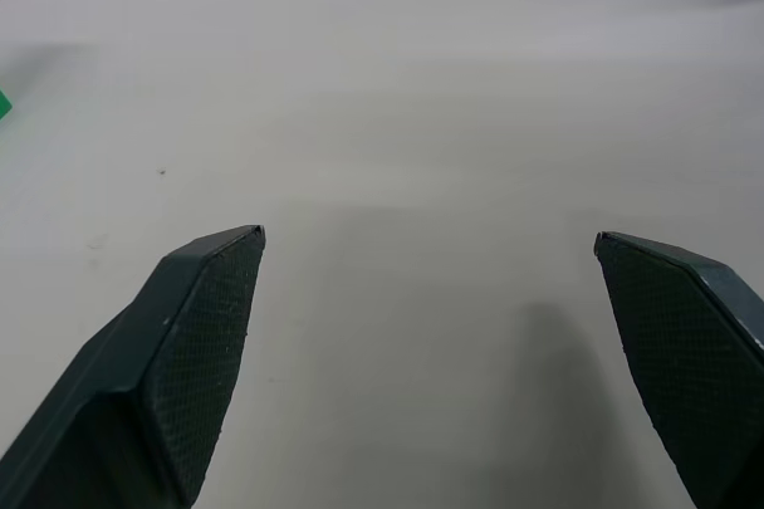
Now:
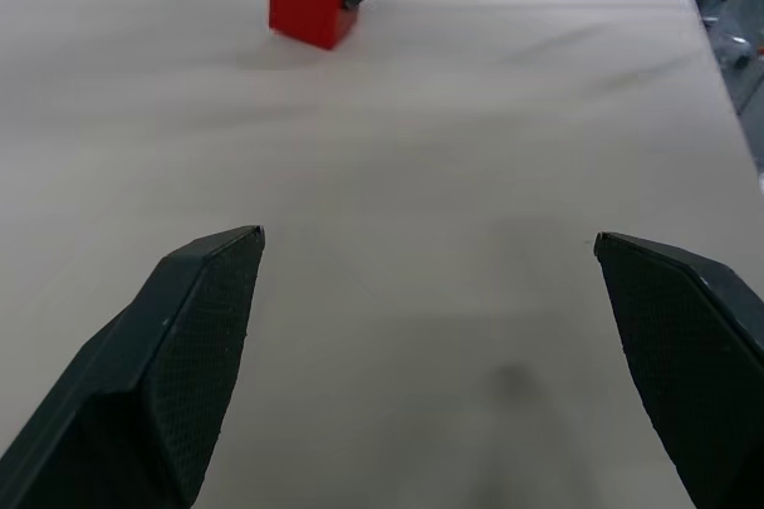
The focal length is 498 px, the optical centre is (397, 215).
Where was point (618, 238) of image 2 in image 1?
on the gripper
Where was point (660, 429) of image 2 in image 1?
on the gripper
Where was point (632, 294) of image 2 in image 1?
on the gripper
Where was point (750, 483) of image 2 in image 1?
on the gripper
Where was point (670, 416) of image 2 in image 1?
on the gripper
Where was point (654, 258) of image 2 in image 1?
on the gripper
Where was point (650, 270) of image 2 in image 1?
on the gripper
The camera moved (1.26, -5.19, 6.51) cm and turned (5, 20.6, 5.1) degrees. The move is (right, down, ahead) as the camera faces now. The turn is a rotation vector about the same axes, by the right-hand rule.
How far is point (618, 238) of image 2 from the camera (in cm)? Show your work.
In image 1: it moves with the camera, so can't triangulate
Depth ≈ 9.5 cm
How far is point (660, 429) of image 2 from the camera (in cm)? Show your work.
In image 1: it moves with the camera, so can't triangulate
Depth ≈ 7.7 cm
